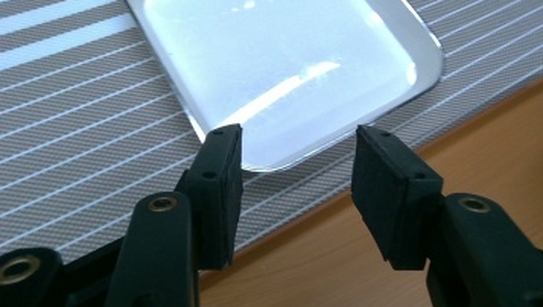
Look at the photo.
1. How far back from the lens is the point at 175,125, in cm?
17.3 centimetres
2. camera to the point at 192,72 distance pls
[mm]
183 millimetres
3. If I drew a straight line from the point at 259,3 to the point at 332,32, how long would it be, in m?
0.049 metres
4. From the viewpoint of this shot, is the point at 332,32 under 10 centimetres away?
no
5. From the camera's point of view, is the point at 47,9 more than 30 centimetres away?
no
